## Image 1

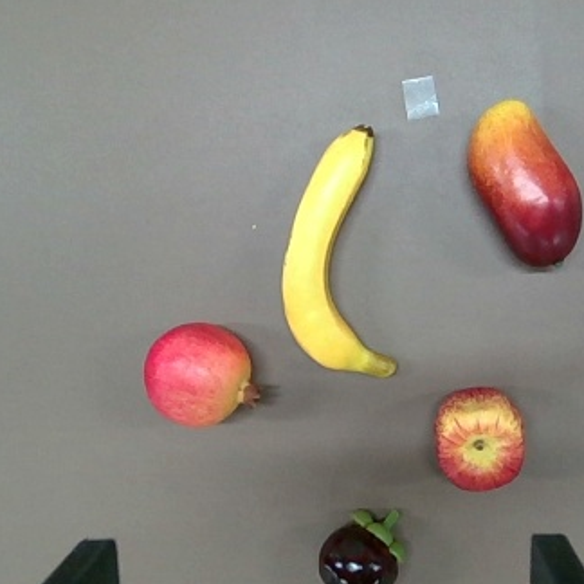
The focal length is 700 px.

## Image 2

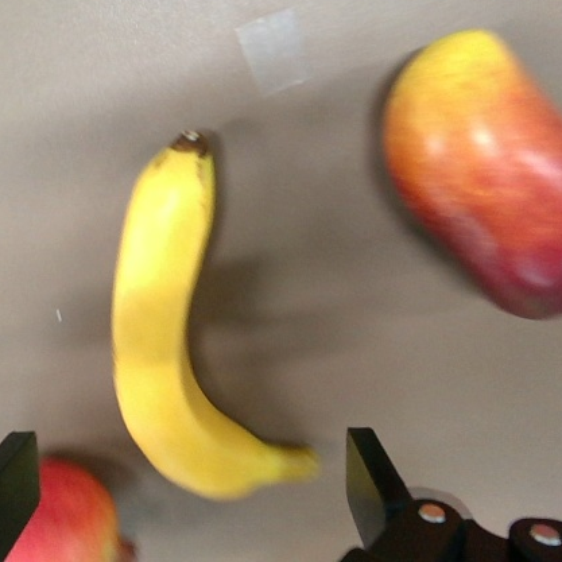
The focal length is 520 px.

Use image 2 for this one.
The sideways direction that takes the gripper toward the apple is left.
